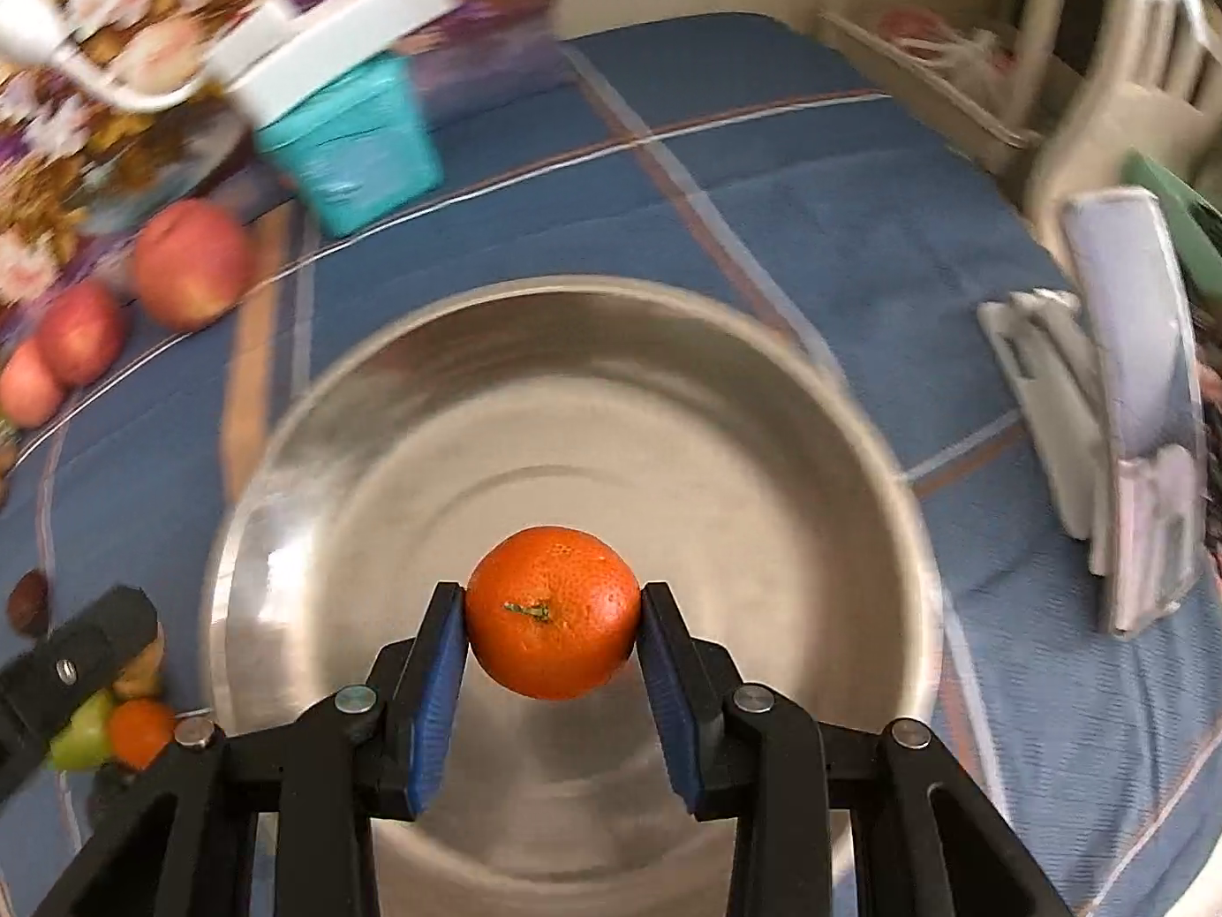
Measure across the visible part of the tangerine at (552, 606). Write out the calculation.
Physical span ≈ 3.8 cm
Endpoints: (552, 526), (552, 701)
Apparent span = 701 − 526 = 175 px
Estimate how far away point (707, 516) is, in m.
0.169
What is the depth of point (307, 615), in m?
0.180
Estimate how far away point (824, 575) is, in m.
0.147
